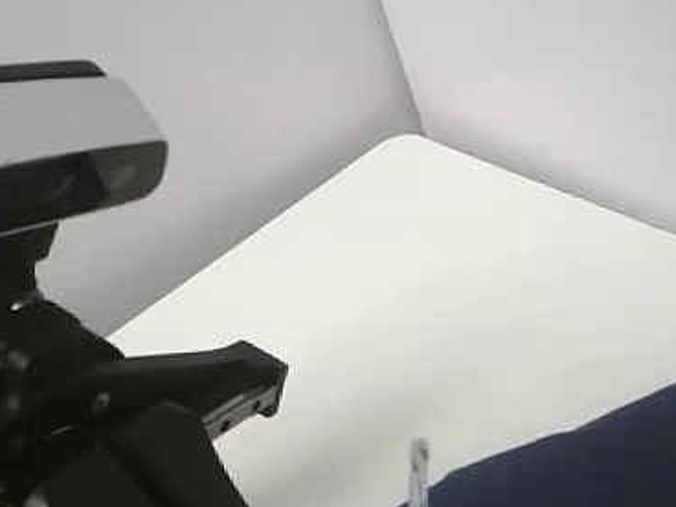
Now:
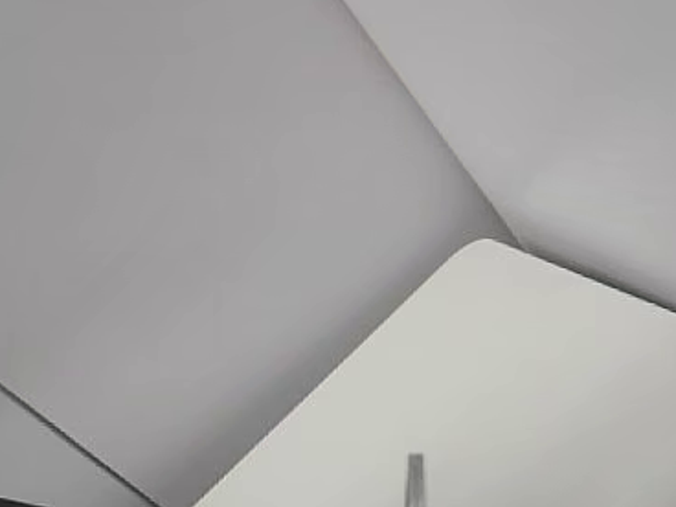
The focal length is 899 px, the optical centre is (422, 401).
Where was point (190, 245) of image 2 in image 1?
[153, 77]
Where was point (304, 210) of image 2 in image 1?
[262, 70]
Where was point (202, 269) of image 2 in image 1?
[159, 104]
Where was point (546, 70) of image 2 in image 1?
out of view
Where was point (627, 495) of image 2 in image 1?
[599, 340]
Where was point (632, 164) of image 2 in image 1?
[640, 85]
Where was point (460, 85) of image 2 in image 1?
out of view
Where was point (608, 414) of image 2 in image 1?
[571, 283]
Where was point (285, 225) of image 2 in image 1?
[243, 80]
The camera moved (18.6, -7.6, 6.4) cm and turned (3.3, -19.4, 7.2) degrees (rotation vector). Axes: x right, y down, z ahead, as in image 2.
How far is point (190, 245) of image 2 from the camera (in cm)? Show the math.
In image 1: (153, 77)
Lens distortion: small
With the camera's turn undone = (153, 77) rotated by (-3.3, 19.4, -7.2) degrees = (434, 163)
Parallax in x = 434 - 190 = 244 px
Pixels from centre = 434 - 422 = 12 px
Depth = (focal length * move right - pixels from centre * move ahead) / parallax = (899 * 18.6 - 12 * 6.4) / 244 = (16721.4 - 76.8) / 244 = 16644.6 / 244 = 68.2 cm
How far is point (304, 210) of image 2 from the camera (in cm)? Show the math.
In image 1: (262, 70)
Lens distortion: small
With the camera's turn undone = (262, 70) rotated by (-3.3, 19.4, -7.2) degrees = (533, 134)
Parallax in x = 533 - 304 = 229 px
Pixels from centre = 533 - 422 = 111 px
Depth = (focal length * move right - pixels from centre * move ahead) / parallax = (899 * 18.6 - 111 * 6.4) / 229 = (16721.4 - 710.4) / 229 = 16011 / 229 = 69.9 cm
